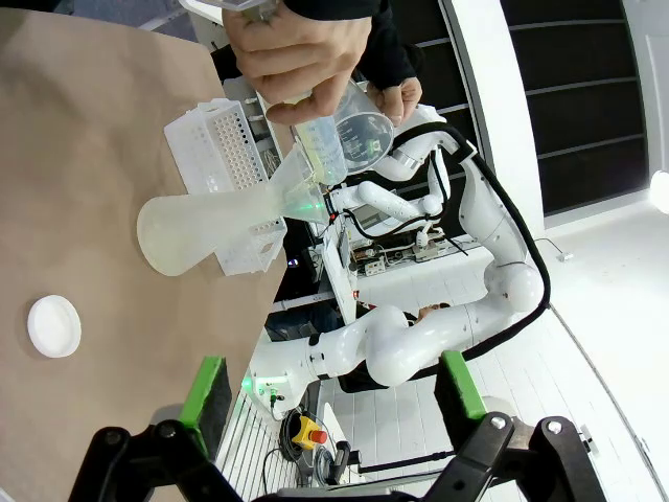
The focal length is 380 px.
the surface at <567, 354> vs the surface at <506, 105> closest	The surface at <567, 354>
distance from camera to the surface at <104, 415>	0.28 m
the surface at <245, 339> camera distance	0.63 m
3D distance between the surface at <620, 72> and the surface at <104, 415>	6.11 m
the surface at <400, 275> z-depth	5.02 m
